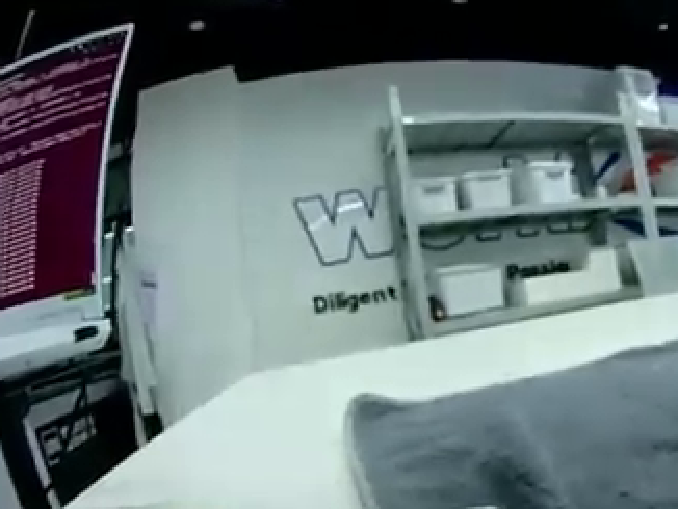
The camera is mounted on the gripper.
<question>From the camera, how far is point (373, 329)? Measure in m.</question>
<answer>2.8 m or so.</answer>
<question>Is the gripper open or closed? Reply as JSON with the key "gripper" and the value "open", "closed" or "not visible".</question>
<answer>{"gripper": "not visible"}</answer>
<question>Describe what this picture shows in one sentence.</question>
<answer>A grey cloth lies on a white table, with a screen on the left and shelves of white containers in front of a light wall with lettering in the background.</answer>
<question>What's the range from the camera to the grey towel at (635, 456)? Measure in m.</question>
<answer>Close to 0.2 m.</answer>
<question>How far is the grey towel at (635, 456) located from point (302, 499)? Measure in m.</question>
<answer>That's roughly 0.2 m.</answer>
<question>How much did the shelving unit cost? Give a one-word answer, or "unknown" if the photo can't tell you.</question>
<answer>Unknown</answer>
